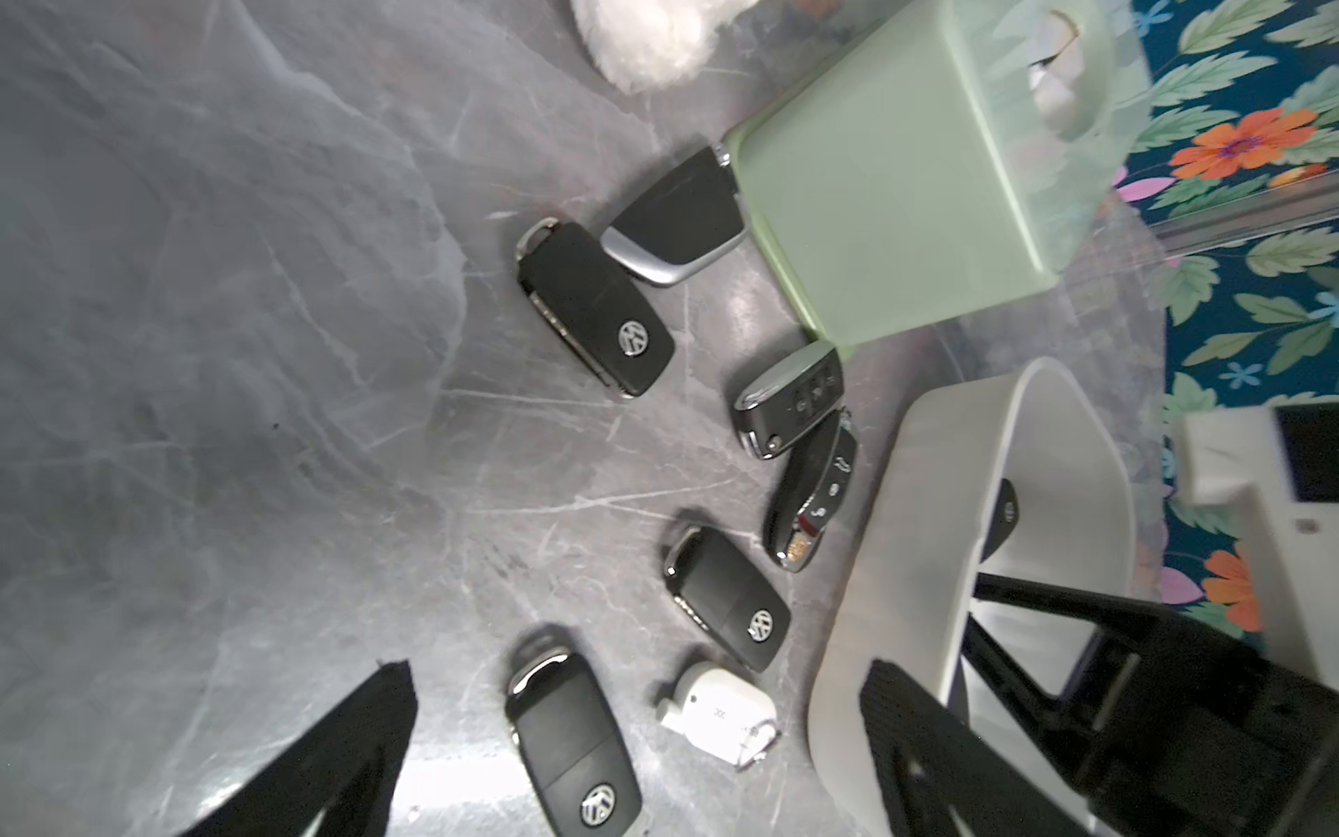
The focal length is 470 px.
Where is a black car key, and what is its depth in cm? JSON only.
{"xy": [588, 300], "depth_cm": 17.1}
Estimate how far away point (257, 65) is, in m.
0.139
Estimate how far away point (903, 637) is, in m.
0.202
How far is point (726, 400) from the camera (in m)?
0.219
